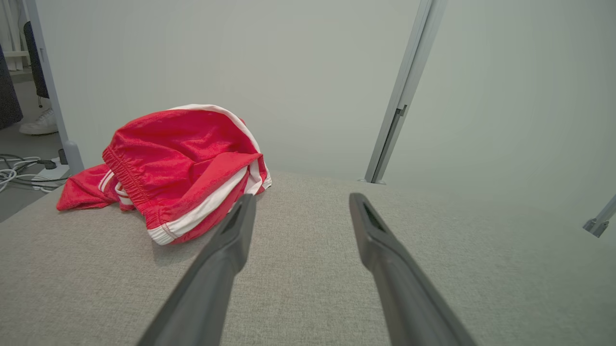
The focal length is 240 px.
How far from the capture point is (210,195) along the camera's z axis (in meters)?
0.253

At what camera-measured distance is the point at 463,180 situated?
2.680 ft

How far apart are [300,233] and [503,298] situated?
0.795 ft

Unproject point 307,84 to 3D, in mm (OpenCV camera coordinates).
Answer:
(1, -228, 655)

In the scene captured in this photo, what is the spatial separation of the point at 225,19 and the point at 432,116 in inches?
24.88

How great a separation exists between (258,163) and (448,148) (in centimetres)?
66.7

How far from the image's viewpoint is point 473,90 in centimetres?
68.0

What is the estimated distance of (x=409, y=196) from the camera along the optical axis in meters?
0.461

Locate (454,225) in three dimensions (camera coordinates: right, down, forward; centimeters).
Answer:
(23.9, 9.6, 38.3)

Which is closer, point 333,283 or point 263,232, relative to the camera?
point 333,283

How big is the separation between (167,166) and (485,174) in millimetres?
938

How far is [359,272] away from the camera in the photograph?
257 mm

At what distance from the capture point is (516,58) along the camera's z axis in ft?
2.092

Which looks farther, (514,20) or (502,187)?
(502,187)

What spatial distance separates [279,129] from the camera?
2.324ft

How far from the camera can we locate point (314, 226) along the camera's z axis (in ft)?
1.035

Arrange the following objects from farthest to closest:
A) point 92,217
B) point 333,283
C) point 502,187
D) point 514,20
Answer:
1. point 502,187
2. point 514,20
3. point 92,217
4. point 333,283

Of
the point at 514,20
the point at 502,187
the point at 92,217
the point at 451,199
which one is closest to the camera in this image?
the point at 92,217

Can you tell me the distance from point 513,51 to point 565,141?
39.2cm

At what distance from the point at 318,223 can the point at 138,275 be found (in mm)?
206

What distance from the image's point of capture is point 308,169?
76.9 cm

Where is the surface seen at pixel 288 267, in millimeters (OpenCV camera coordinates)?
(-20, 106, 248)
